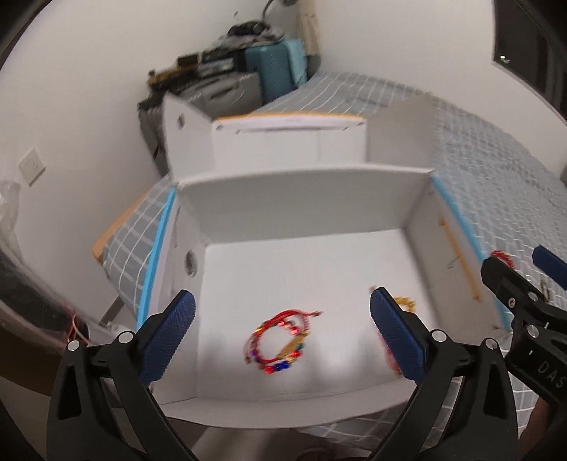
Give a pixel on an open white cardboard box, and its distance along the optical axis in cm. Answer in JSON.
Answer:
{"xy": [305, 199], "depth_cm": 26.5}

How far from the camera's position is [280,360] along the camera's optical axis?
0.218 m

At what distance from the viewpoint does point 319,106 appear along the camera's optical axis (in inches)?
27.58

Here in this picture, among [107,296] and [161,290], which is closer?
[161,290]

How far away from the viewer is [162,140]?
58.6cm

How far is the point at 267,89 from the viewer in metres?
0.784

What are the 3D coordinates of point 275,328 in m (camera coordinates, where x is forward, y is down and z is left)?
(0.244, 0.114, 0.008)

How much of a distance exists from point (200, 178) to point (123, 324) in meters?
0.961

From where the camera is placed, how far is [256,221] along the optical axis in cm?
28.8

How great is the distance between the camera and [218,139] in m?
0.417

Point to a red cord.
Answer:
(404, 303)

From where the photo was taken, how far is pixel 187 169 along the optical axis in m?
0.265

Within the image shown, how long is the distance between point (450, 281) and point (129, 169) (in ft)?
3.164

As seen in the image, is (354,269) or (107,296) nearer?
(354,269)

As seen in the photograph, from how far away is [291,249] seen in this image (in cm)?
31.2

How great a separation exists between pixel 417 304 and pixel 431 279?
0.043m

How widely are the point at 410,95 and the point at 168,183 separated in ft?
3.617

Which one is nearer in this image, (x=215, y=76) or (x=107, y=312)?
(x=215, y=76)

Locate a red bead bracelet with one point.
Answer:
(501, 256)

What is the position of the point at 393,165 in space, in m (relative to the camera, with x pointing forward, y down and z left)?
(0.344, -0.123, -0.201)
